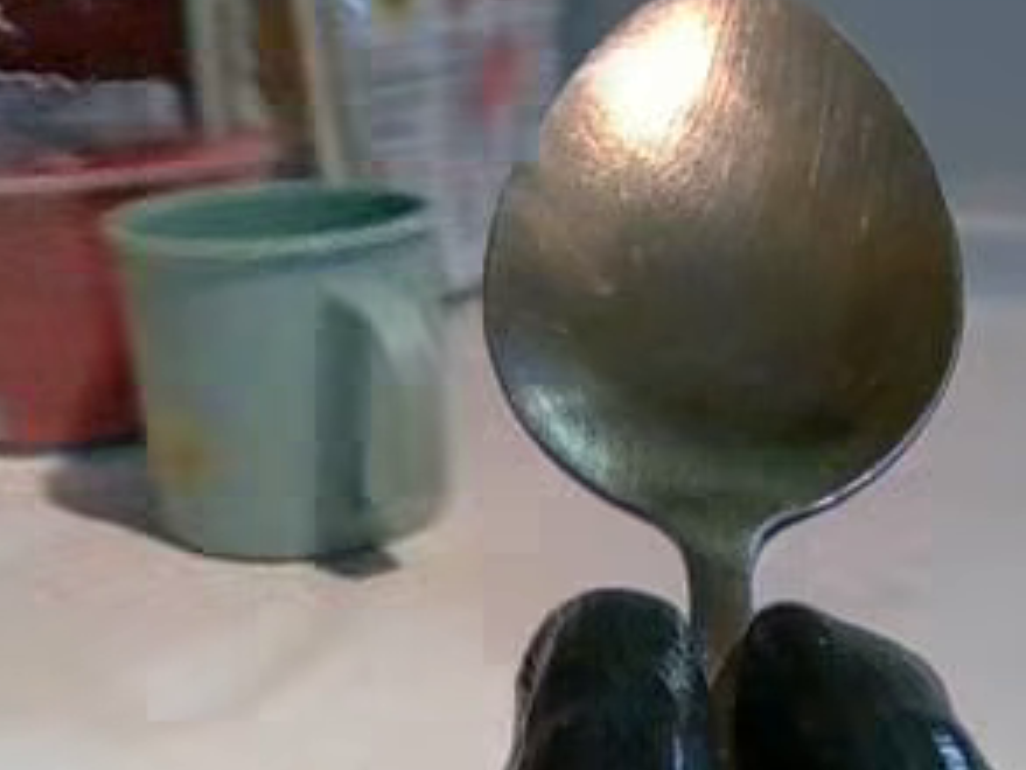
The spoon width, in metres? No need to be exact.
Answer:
about 0.04 m
